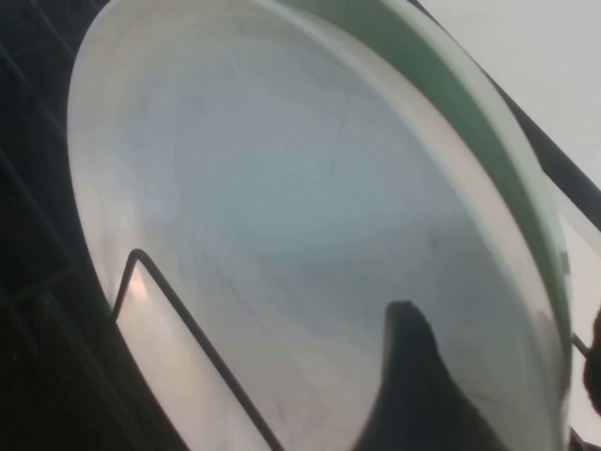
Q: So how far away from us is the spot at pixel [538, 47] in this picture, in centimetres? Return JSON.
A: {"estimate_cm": 27}
